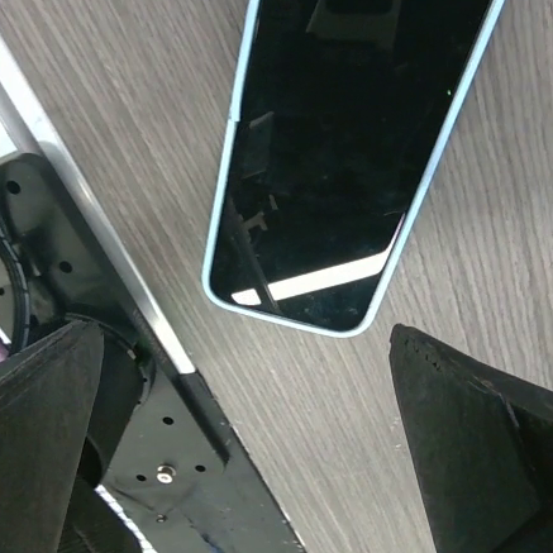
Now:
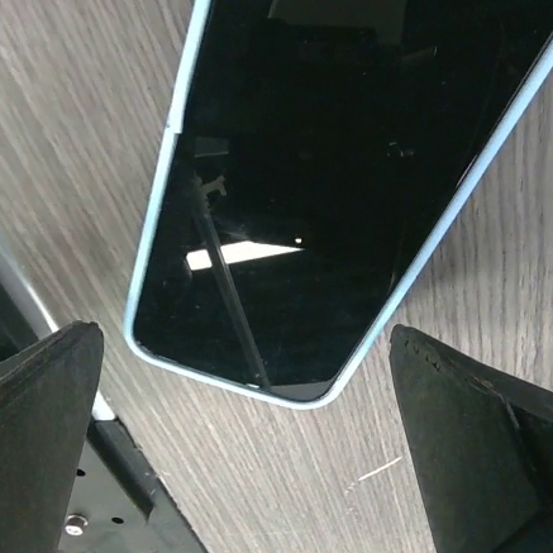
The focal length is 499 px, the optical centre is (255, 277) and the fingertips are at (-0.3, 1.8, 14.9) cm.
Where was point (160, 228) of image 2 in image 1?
[227, 193]
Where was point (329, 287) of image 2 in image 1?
[355, 229]
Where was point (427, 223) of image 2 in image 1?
[420, 169]
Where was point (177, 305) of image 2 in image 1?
[242, 256]
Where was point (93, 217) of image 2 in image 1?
[176, 196]
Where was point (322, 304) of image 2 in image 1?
[350, 243]
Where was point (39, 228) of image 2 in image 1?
[137, 209]
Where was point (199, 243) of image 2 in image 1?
[255, 203]
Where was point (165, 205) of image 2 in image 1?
[230, 175]
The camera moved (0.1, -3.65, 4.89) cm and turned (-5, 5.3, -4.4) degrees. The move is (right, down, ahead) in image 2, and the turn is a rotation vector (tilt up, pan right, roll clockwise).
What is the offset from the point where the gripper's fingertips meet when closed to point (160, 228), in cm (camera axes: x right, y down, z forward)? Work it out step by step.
Same point in image 1: (227, 193)
Lens distortion: small
Corrected for the turn = (227, 193) rotated by (5, -5.3, 4.4) degrees = (188, 143)
Disparity in y = 143 - 228 = -85 px
Pixels from centre = 143 - 277 = -134 px
Depth = (focal length * move down - pixels from centre * move ahead) / disparity = (499 * (-3.65) - (-134) * 4.89) / (-85) = (-1821.35 - (-655.26)) / (-85) = -1166.09 / (-85) = 13.7 cm
Right of the camera = (x - centre x) * depth / focal length = (160 - 255) * 13.7 / 499 = -2.6 cm
Down from the camera = (y - centre y) * depth / focal length = (228 - 277) * 13.7 / 499 = -1.3 cm
Offset = (right, down, depth) - fingertips = (-2.6, -1.3, 13.7) - (-0.3, 1.8, 14.9) = (-2.3, -3.1, -1.2) cm
Between the fingers? no
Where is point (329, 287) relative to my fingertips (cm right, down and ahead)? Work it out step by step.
Same point in image 1: (355, 229)
Lens distortion: small
Corrected for the turn = (355, 229) rotated by (5, -5.3, 4.4) degrees = (314, 192)
Disparity in y = 192 - 287 = -95 px
Pixels from centre = 192 - 277 = -85 px
Depth = (focal length * move down - pixels from centre * move ahead) / disparity = (499 * (-3.65) - (-85) * 4.89) / (-95) = (-1821.35 - (-415.65)) / (-95) = -1405.7 / (-95) = 14.8 cm
Right of the camera = (x - centre x) * depth / focal length = (329 - 255) * 14.8 / 499 = 2.2 cm
Down from the camera = (y - centre y) * depth / focal length = (287 - 277) * 14.8 / 499 = 0.3 cm
Offset = (right, down, depth) - fingertips = (2.2, 0.3, 14.8) - (-0.3, 1.8, 14.9) = (2.5, -1.5, -0.1) cm
Between the fingers? maybe
